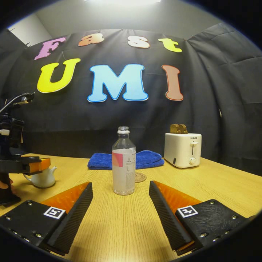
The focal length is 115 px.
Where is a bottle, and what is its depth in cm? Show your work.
Position in the image: (123, 164)
Endpoints: (112, 160), (135, 160)
Apparent size = 135 − 112 = 23 px
Real size ≈ 5.4 cm
Distance = focal length × real size ÷ apparent size = 115 × 5.4 ÷ 23 = 27.0 cm
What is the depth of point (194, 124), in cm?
67.8
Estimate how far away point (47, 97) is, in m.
0.608
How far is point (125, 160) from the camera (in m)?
0.250
